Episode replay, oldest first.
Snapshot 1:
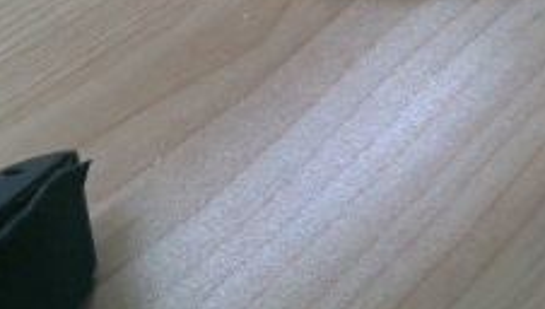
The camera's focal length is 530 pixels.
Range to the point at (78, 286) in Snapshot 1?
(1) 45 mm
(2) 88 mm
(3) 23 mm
(2)
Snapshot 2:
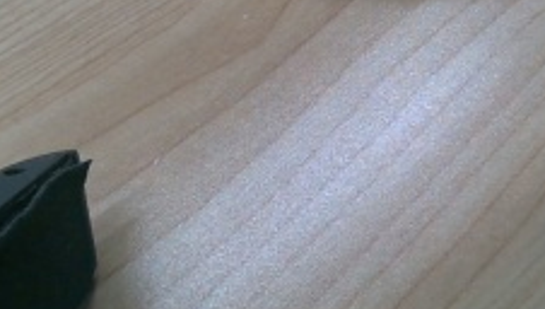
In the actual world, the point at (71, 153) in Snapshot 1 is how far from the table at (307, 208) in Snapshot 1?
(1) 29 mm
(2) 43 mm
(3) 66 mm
(2)
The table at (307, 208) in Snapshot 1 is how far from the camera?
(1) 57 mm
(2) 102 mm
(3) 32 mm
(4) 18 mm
(2)
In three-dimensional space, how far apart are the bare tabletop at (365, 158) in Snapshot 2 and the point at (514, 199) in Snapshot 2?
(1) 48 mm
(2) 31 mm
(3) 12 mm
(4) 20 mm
(2)
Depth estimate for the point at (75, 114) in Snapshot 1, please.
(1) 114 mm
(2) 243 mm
(1)
